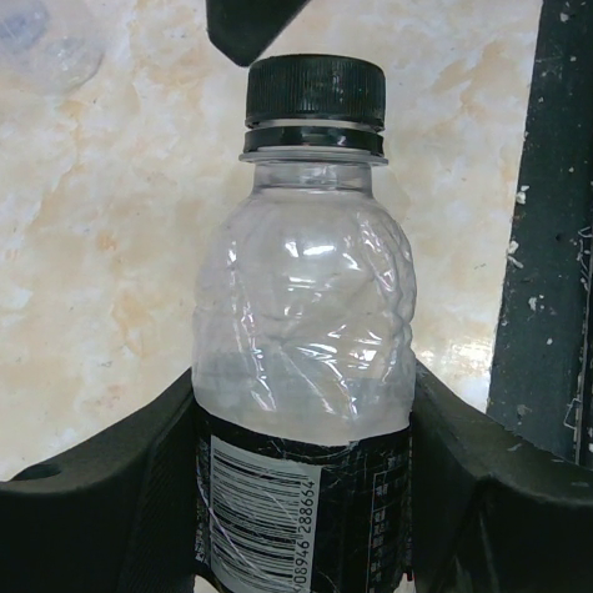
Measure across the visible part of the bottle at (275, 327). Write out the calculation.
Physical size ≈ 4.4 cm
Opposite edges: (194, 327), (410, 327)
Size in pixels = 410 - 194 = 216 px
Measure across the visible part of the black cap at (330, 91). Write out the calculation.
Physical size ≈ 2.8 cm
Opposite edges: (248, 89), (385, 93)
Size in pixels = √((385 - 248)² + (93 - 89)²) = 137 px
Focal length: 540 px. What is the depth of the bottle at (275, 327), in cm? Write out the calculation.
Depth = focal length × physical size / size in pixels = 540 × 4.4 / 216 = 11.0 cm
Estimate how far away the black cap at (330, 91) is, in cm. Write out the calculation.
Depth = focal length × physical size / size in pixels = 540 × 2.8 / 137 = 11.0 cm
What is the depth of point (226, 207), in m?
0.291
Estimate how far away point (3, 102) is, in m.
0.361
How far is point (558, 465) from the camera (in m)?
0.080
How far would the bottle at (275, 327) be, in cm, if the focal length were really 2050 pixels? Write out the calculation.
Depth = focal length × physical size / size in pixels = 2050 × 4.4 / 216 = 41.8 cm
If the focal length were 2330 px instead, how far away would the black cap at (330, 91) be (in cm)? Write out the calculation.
Depth = focal length × physical size / size in pixels = 2330 × 2.8 / 137 = 47.6 cm
